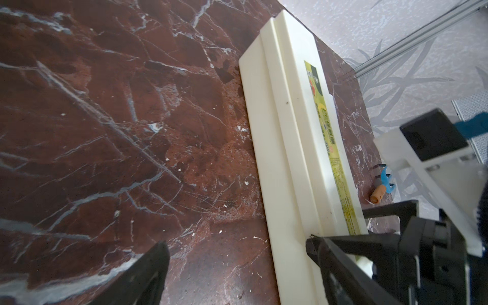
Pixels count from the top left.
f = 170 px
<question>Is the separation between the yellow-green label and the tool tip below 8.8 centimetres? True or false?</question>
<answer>false</answer>
